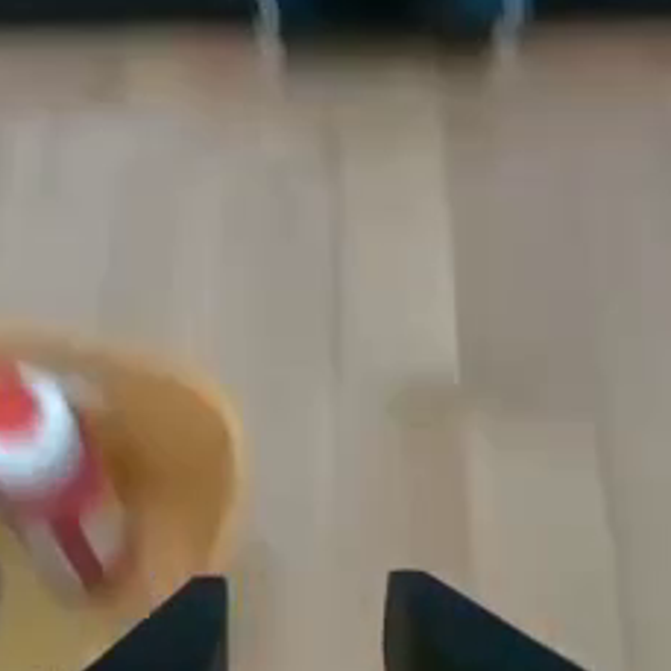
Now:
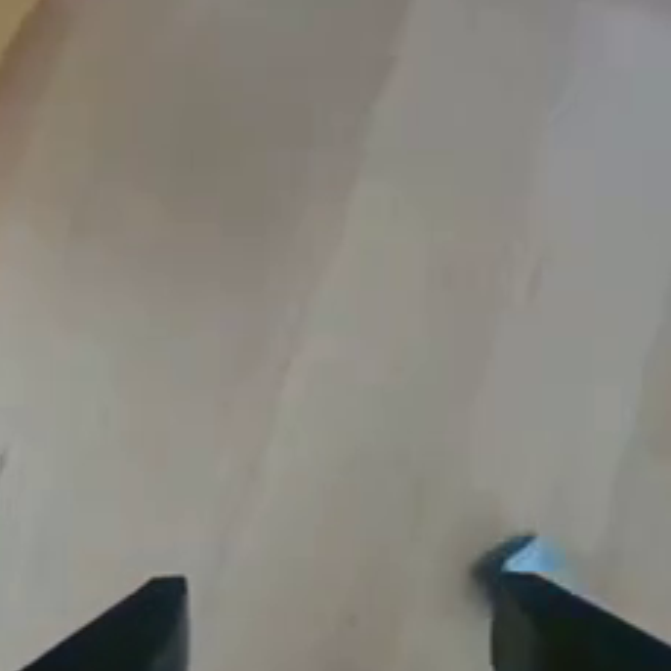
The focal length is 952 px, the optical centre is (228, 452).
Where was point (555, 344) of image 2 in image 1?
out of view
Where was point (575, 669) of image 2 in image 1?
on the gripper
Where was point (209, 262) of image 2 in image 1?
out of view
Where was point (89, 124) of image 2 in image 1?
out of view
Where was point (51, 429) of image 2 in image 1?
out of view
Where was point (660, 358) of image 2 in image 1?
out of view
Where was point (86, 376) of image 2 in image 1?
out of view
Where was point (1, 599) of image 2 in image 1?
out of view
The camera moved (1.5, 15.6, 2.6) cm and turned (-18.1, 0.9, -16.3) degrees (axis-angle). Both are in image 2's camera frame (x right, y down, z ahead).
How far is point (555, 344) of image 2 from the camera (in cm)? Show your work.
Match in image 1: out of view, so can't triangulate
Estimated depth: about 26.6 cm
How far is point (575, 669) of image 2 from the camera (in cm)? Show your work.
Match in image 1: it moves with the camera, so can't triangulate
Estimated depth: about 8.3 cm
